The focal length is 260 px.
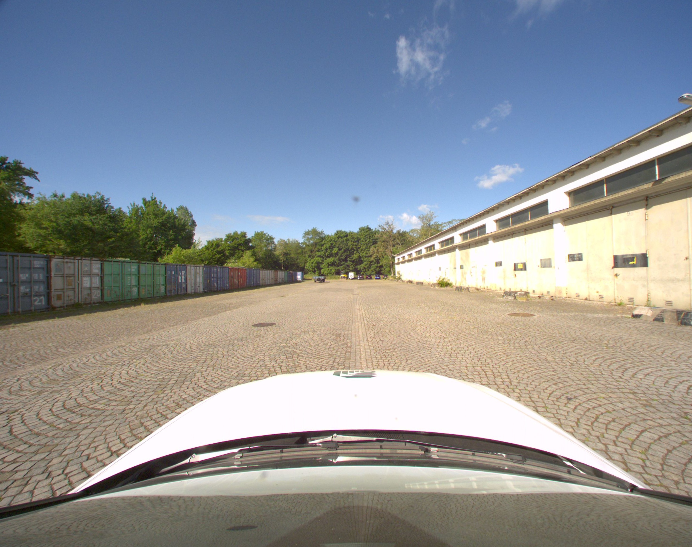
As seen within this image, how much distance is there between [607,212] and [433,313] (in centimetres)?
783

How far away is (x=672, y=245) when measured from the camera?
312 inches

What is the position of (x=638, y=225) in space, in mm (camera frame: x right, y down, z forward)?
(9822, -1569, 8842)

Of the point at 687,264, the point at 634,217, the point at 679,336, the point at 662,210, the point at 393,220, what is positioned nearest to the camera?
the point at 679,336

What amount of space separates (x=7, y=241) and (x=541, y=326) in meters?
47.0

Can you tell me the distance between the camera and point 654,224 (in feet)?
27.5

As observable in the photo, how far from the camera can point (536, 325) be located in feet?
21.4

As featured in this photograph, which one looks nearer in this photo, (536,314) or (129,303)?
(536,314)

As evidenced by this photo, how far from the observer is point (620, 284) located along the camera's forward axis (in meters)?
9.49

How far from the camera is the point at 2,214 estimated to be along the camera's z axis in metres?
26.4

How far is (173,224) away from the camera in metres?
45.3

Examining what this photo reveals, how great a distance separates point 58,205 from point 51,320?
4285cm

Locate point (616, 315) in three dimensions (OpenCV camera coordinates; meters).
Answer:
(7.53, 1.22, 7.35)

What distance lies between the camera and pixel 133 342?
6.68 metres

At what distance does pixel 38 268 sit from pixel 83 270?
1.94 metres

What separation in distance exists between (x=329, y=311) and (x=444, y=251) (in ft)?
67.2

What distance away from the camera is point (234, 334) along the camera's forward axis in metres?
7.02

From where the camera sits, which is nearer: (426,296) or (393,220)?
(426,296)

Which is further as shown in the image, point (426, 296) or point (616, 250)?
point (426, 296)

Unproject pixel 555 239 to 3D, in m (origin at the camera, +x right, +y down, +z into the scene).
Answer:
(9.73, -1.54, 12.33)

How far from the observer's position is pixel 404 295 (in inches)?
694

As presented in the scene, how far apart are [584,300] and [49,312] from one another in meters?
23.4

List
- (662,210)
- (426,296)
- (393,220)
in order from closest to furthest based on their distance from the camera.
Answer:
(662,210) → (426,296) → (393,220)
